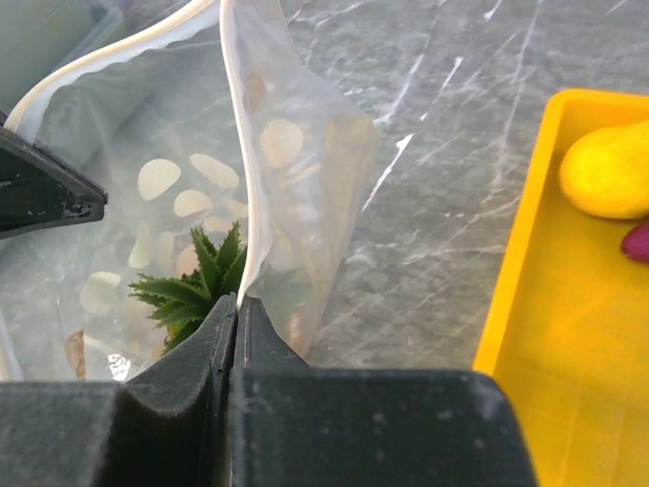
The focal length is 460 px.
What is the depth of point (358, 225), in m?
0.423
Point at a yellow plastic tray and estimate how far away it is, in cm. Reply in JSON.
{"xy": [587, 352], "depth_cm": 32.4}
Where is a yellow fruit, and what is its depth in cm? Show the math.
Position in the image: (624, 162)
Edge pixels: (619, 126), (635, 216)
Size in pixels = sqrt((635 - 619)^2 + (216 - 126)^2) = 91 px
True size: about 6.7 cm
Depth = focal length * true size / size in pixels = 460 * 6.7 / 91 = 33.9 cm
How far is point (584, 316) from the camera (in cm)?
33.5
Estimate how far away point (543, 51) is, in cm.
45.7
